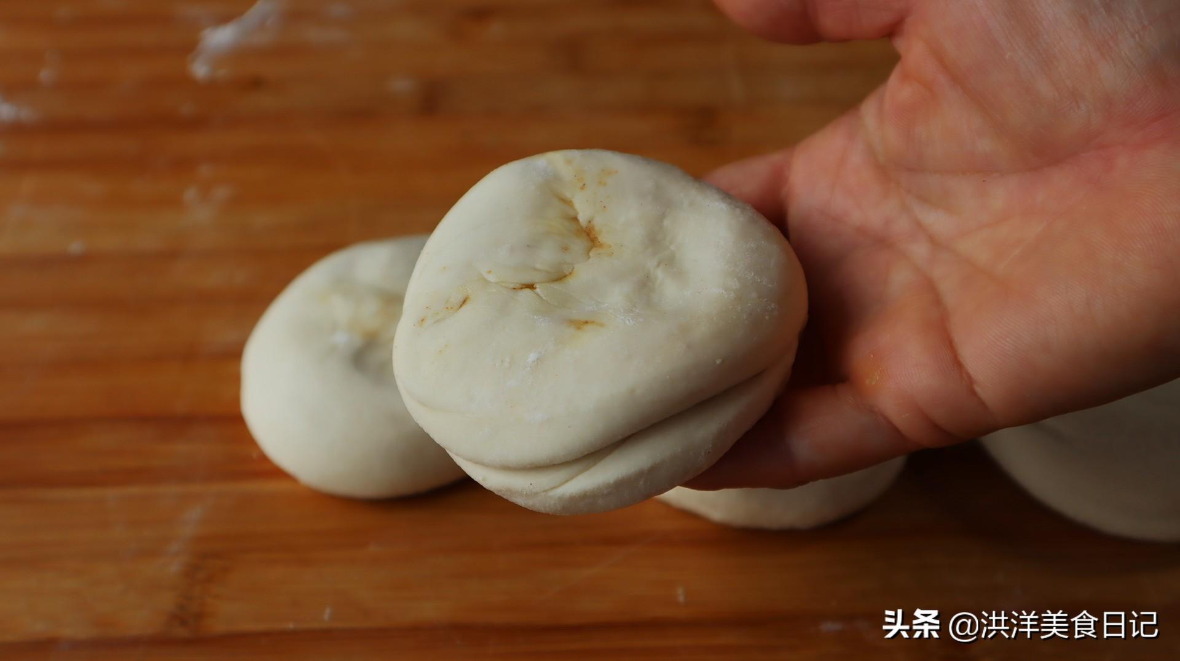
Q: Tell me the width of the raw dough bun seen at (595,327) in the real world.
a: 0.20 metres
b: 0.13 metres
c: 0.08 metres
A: c
